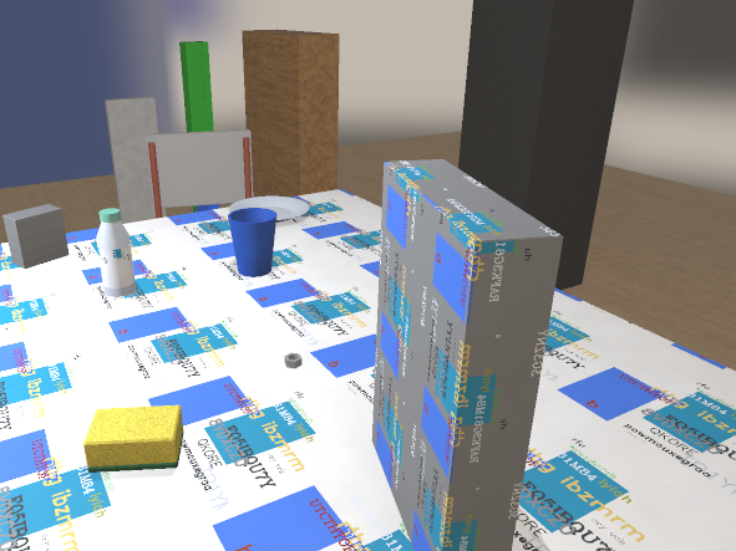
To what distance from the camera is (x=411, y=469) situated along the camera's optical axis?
51.3 cm

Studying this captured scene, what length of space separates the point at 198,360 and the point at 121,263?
0.24 metres

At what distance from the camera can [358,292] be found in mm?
974

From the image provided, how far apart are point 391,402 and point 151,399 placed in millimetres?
302

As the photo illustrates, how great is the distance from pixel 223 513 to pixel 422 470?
19.2 centimetres

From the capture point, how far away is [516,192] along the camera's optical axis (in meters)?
2.85

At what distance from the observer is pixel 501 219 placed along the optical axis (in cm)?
39.4

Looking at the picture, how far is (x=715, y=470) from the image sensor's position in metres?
0.64

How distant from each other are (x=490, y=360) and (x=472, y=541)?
0.15 meters

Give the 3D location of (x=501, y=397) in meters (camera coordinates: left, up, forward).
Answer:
(-0.084, -0.078, 0.407)

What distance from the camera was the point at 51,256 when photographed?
3.431 ft

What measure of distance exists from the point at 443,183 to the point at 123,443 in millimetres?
383

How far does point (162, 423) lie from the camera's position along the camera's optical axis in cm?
59.9

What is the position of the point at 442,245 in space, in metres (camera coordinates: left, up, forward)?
(-0.048, 0.019, 0.407)

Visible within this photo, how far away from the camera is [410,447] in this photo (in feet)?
1.68

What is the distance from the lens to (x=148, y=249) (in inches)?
43.78

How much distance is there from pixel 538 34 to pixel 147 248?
2.05 m

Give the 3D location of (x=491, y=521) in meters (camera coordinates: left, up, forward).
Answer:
(-0.086, -0.174, 0.452)
